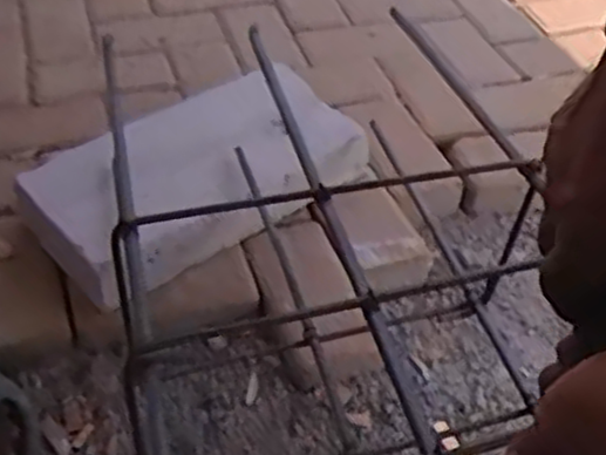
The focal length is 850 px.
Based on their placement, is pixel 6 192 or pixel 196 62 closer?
pixel 6 192

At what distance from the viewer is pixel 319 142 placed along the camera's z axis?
1.047 m

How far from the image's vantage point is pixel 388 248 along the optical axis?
102.9 cm

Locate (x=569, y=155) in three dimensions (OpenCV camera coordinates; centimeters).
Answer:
(10.0, -2.7, 32.1)

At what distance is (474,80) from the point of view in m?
1.310

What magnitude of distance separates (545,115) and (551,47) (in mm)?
188

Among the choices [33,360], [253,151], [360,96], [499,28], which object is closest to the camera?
[33,360]

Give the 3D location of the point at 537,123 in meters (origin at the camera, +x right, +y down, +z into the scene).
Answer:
(0.352, -0.156, 1.281)

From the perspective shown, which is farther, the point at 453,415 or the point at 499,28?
the point at 499,28

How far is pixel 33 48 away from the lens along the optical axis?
1299 mm

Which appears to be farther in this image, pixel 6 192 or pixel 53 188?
pixel 6 192

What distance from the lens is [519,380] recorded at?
97.6 centimetres

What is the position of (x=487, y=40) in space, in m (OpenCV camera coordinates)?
(0.303, -0.308, 1.399)

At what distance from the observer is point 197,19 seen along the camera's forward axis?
4.560ft

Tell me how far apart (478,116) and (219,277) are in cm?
50.7

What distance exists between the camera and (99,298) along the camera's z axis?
2.981ft

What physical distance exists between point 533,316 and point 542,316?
12 mm

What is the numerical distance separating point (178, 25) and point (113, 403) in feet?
2.309

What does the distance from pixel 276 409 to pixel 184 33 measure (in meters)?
0.702

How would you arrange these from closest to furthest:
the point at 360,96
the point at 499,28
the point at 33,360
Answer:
the point at 33,360
the point at 360,96
the point at 499,28

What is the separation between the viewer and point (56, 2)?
4.562ft

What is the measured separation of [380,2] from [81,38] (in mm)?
505

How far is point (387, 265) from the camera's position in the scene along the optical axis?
1024 mm
